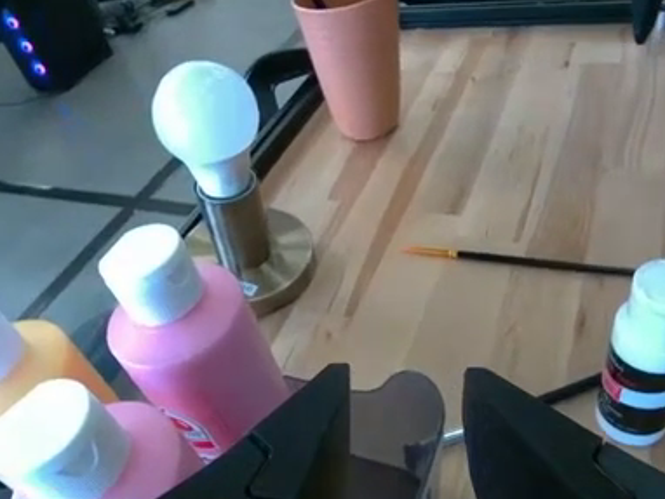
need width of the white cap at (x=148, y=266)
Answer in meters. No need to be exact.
roughly 0.03 metres

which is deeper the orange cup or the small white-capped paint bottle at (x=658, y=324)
the orange cup

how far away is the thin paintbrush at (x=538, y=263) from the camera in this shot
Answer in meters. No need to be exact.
roughly 0.37 metres

